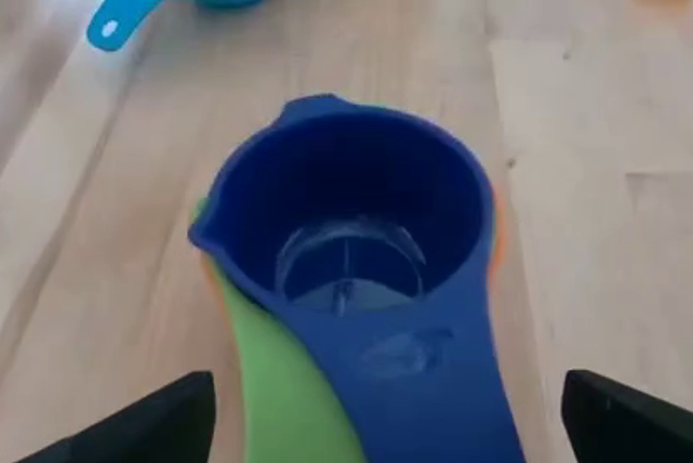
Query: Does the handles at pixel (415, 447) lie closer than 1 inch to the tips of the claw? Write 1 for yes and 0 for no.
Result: 1
